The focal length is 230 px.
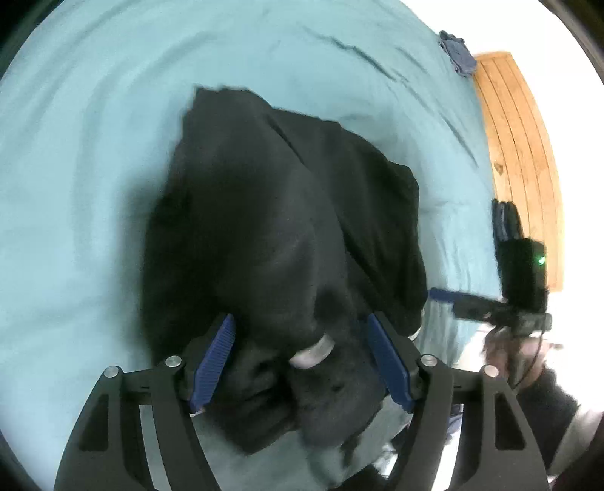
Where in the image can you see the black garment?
[286, 241]

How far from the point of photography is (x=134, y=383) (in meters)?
0.055
